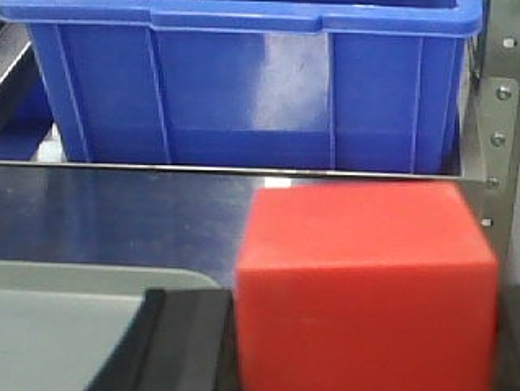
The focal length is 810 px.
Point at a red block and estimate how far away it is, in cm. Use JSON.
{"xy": [368, 349], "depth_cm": 10.6}
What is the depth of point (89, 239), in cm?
54.0
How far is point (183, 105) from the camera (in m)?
0.622
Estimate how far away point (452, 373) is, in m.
0.110
